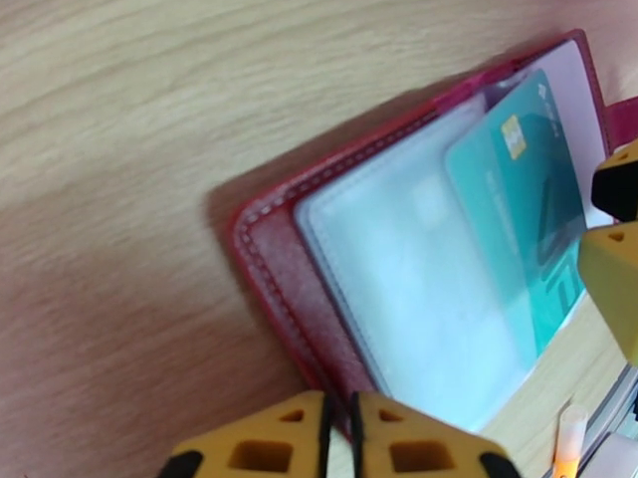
Input: If the image's left-right axis were reversed, which side of the teal credit card @ x=510, y=169 would the wallet be on: right or left? Format: JSON
Output: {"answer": "right"}
Input: Would a coin placed midway between the wallet and the teal credit card @ x=510, y=169 be on the left of the teal credit card @ x=510, y=169 in the photo? Format: JSON
Output: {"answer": "yes"}
Input: If paint floods the photo upward from the bottom, does the teal credit card @ x=510, y=169 stay clear of it longer than the wallet? Format: JSON
Output: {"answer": "yes"}
